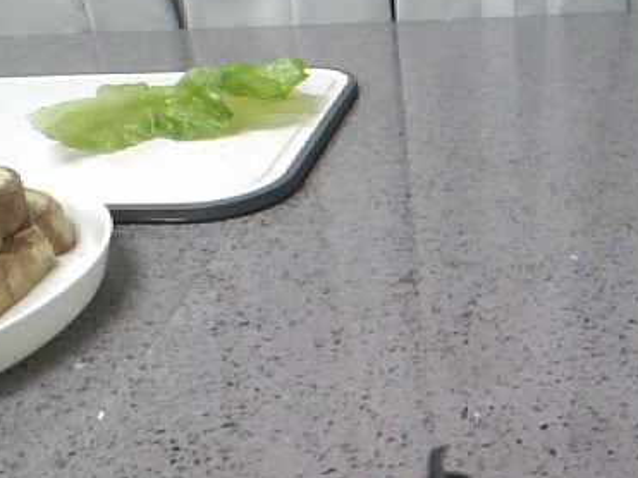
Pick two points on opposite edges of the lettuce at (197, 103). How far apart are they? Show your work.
Actual size ≈ 13.5 cm
Endpoints: (34, 125), (290, 91)
Size in the image = √((290 − 34)² + (125 − 91)²) = 258 px
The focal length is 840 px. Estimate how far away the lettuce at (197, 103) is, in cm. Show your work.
Depth = focal length × actual size ÷ size in the image = 840 × 13.5 ÷ 258 = 44.0 cm
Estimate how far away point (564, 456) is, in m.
0.23
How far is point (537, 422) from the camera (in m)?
0.24
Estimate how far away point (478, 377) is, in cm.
26.5
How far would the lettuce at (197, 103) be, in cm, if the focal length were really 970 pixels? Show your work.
Depth = focal length × actual size ÷ size in the image = 970 × 13.5 ÷ 258 = 50.8 cm
